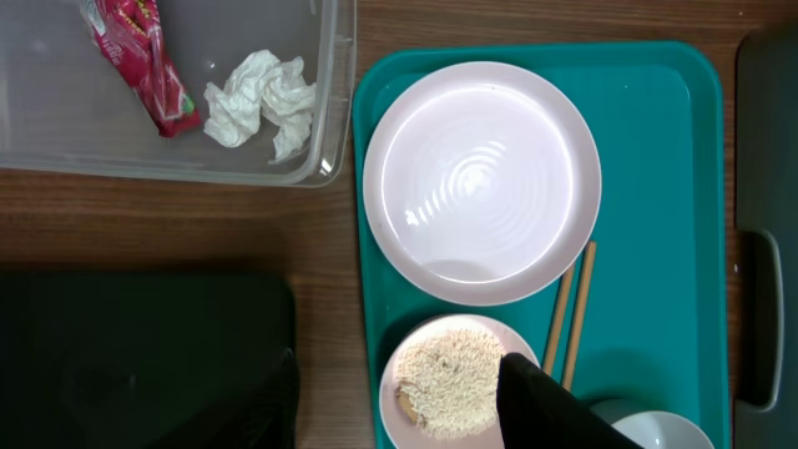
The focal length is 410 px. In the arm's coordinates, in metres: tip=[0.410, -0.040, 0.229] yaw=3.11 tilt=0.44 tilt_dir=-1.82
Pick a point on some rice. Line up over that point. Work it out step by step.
Rice: pixel (447, 367)
Spot straight below the gripper: (370, 262)
Gap right in the image ≈ 0.062 m
Gap up in the image ≈ -0.083 m
Image right, in the arm's axes = (cos(yaw), sin(yaw)) = (cos(3.11), sin(3.11)) = (-1.000, 0.032)
Image up, in the arm's axes = (-sin(yaw), cos(yaw)) = (-0.032, -1.000)
Move = gap right × image right + gap up × image up = 0.062 × (-1.000, 0.032) + (-0.083) × (-0.032, -1.000) = (-0.059, 0.085) m
Target = tip + move = (0.410, -0.040) + (-0.059, 0.085) = (0.351, 0.045) m
Distance to move = √((-0.059)² + 0.085²) = 0.103 m
Already lined up (within 0.02 m)? 0.103 ≥ 0.02, so no
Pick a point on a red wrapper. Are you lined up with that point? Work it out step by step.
Red wrapper: pixel (122, 20)
Spot straight below the gripper: (370, 262)
Gap right in the image ≈ -0.166 m
Gap up in the image ≈ 0.165 m
Image right, in the arm's axes = (cos(yaw), sin(yaw)) = (cos(3.11), sin(3.11)) = (-1.000, 0.032)
Image up, in the arm's axes = (-sin(yaw), cos(yaw)) = (-0.032, -1.000)
Move = gap right × image right + gap up × image up = -0.166 × (-1.000, 0.032) + 0.165 × (-0.032, -1.000) = (0.161, -0.170) m
Target = tip + move = (0.410, -0.040) + (0.161, -0.170) = (0.571, -0.210) m
Distance to move = √(0.161² + (-0.170)²) = 0.234 m
Lined up (within 0.02 m)? 0.234 ≥ 0.02, so no
